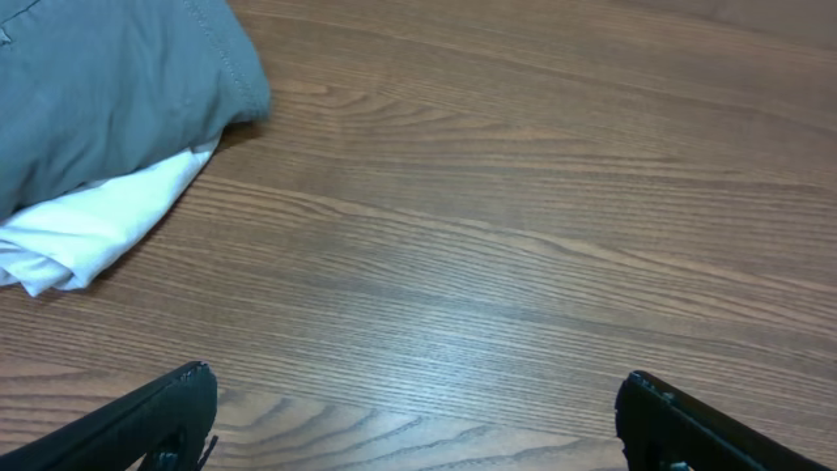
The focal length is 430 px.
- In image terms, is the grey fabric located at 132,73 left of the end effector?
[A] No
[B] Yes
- [B]
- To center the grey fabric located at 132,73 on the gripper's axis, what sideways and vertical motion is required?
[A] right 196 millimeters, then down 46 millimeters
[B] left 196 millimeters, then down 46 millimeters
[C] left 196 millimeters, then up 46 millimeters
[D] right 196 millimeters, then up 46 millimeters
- [C]
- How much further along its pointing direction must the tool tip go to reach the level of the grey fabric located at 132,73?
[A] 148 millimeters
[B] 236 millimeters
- [B]
